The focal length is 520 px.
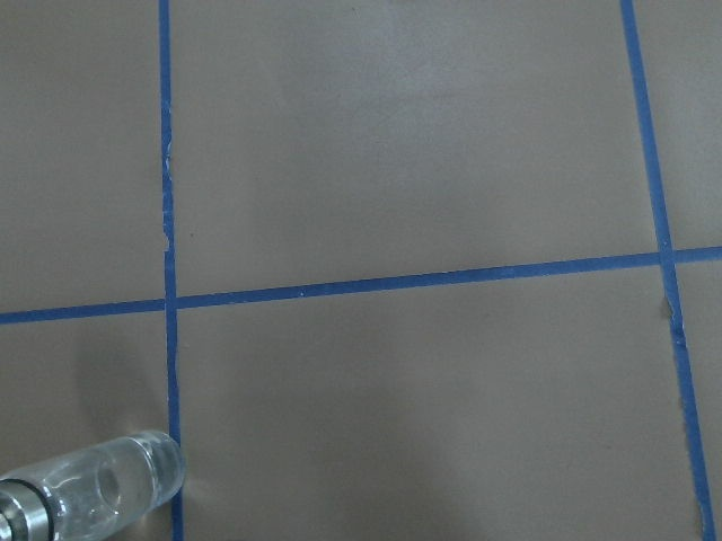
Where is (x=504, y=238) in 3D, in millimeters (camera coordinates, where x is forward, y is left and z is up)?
(420, -115, 25)

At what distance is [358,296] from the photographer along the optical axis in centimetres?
42.8

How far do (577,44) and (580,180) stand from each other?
11.6 centimetres

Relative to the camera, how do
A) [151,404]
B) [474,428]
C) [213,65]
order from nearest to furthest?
[474,428] < [151,404] < [213,65]

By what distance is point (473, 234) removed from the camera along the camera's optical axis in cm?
42.3

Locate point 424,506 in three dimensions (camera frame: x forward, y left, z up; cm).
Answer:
(40.3, -4.8, -18.4)

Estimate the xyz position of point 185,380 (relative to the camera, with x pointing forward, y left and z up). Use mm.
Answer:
(436, 148, -93)

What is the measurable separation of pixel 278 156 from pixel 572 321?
277 millimetres

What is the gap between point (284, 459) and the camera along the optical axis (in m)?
0.419

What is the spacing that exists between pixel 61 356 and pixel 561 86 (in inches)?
18.93

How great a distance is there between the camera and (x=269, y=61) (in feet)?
1.511

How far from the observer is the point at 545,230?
41.7cm

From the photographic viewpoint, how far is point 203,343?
1.435ft

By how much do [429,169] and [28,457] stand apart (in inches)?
16.45

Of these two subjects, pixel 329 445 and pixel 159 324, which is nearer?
pixel 329 445

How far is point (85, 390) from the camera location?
44.4 cm

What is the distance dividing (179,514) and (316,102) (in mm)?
362

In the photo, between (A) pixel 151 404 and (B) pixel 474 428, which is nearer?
(B) pixel 474 428

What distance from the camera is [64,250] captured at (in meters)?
0.461

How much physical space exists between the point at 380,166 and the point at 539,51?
0.536 feet

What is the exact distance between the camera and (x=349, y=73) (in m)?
0.451

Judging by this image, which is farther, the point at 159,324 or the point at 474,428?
the point at 159,324

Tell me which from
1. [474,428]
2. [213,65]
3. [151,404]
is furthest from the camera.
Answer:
[213,65]
